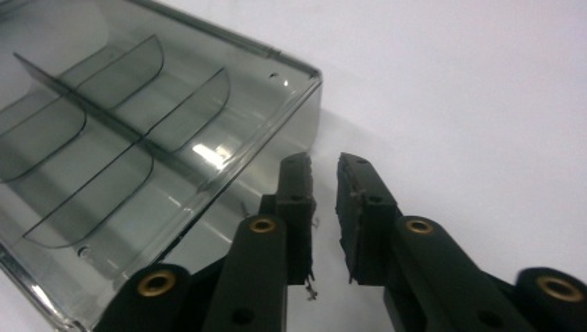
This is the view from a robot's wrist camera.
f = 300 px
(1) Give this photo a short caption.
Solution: Robot gripper beside a clear divided box
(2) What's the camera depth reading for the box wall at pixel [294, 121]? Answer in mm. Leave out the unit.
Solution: 129
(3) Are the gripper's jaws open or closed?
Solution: Slightly open
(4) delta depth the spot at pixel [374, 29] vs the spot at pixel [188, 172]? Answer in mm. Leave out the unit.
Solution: 72
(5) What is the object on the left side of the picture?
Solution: A clear plastic box with dividers
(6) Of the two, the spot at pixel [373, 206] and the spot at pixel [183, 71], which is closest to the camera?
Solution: spot at pixel [373, 206]
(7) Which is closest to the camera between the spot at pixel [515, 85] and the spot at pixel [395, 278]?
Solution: spot at pixel [395, 278]
